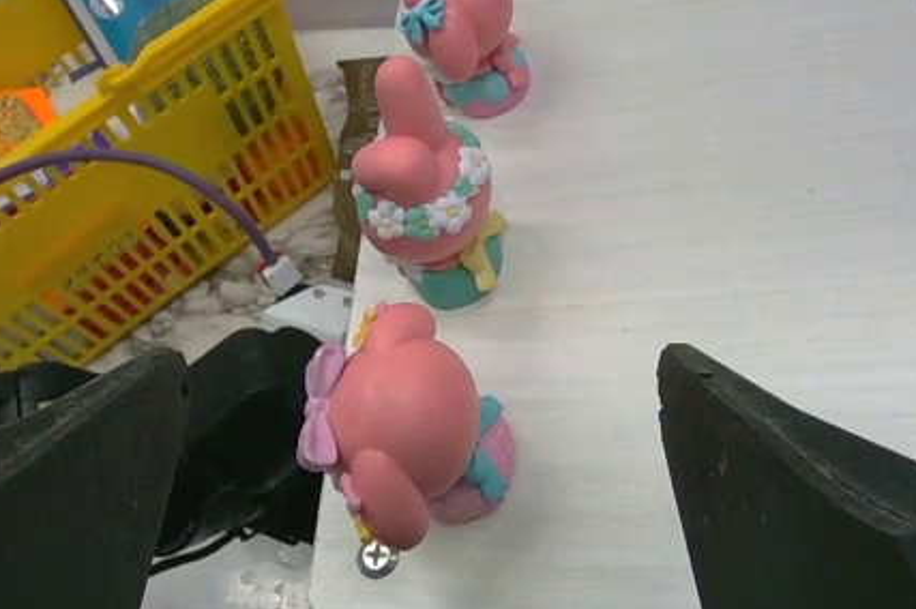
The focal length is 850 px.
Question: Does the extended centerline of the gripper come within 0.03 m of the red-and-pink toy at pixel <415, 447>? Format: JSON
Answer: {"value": false}

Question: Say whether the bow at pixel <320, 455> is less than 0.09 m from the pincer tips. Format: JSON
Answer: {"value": true}

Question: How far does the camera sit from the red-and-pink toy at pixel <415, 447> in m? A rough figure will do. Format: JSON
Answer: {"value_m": 0.19}

